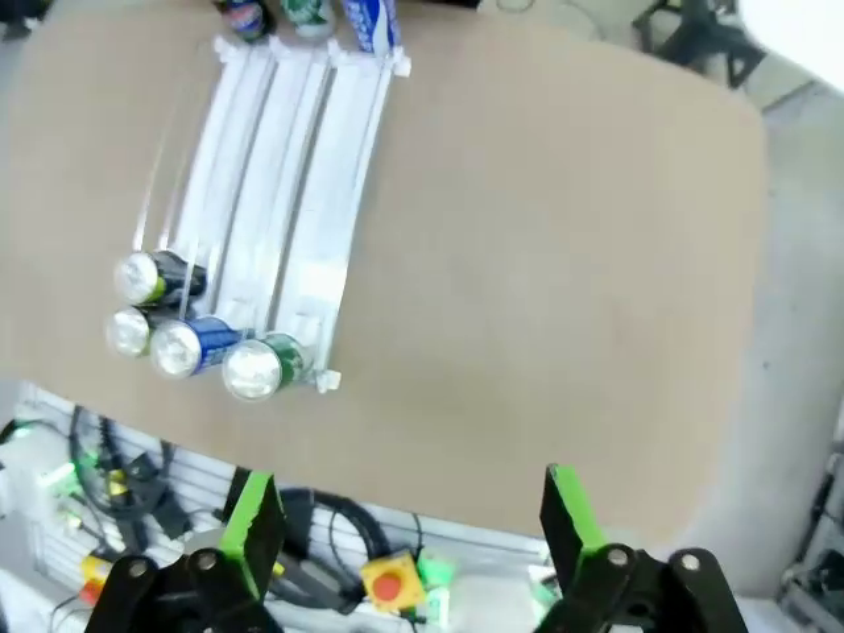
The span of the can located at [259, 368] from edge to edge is 0.05 meters.
